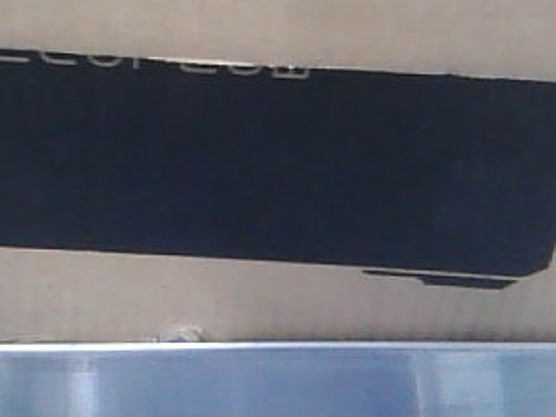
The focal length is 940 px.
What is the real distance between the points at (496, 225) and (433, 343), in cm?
4.8
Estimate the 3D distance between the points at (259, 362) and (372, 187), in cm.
7.3
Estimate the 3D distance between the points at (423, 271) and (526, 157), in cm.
4.8
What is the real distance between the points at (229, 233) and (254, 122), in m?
0.039
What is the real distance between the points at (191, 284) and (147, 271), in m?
0.014
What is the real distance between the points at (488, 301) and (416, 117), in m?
0.075
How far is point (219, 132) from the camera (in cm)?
25.7
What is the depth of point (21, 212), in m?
0.271
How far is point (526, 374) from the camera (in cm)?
29.6
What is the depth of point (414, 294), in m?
0.287
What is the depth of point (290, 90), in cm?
25.0
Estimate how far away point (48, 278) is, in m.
0.283
